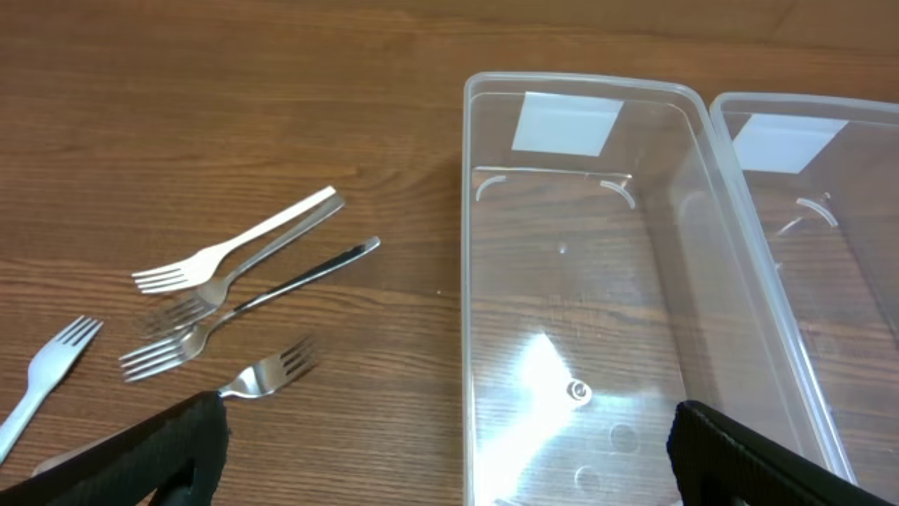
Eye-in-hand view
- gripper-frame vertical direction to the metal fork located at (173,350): down
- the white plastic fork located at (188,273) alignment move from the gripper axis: left: 8 in; down: 4 in
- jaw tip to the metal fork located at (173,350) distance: 12 in
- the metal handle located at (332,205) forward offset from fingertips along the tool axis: 12 in
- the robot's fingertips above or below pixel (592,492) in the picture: above
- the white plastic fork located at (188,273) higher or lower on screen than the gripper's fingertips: higher
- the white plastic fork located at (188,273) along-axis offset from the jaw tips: 9 in
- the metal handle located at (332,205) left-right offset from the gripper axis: left: 4 in
